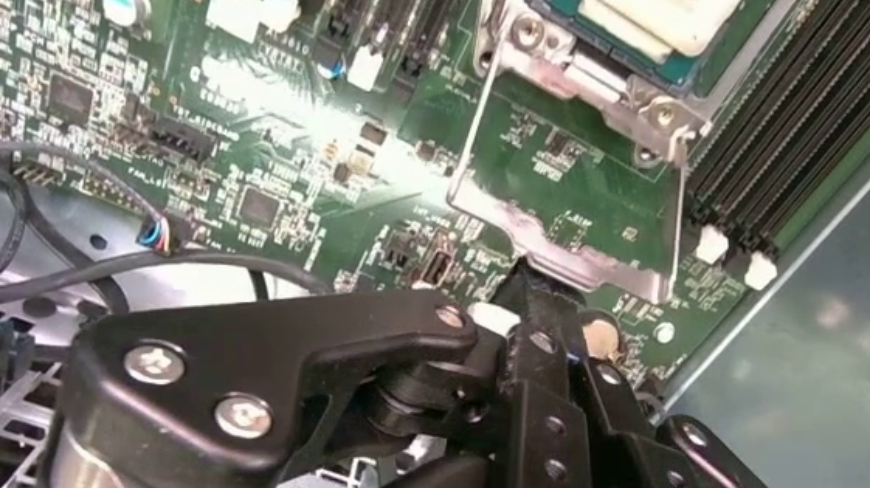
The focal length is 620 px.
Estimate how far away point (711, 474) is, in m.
0.109
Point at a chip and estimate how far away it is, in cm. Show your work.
Pixel: (70, 99)
Opposite edges: (63, 120), (75, 81)
Apparent span = √((75 - 63)² + (120 - 81)²) = 41 px
Physical span ≈ 1.2 cm
Depth = focal length × physical span / apparent span = 620 × 1.2 / 41 = 18.1 cm
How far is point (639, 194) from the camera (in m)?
0.198
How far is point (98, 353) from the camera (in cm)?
6.7
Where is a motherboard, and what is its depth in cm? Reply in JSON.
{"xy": [301, 110], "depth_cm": 18.0}
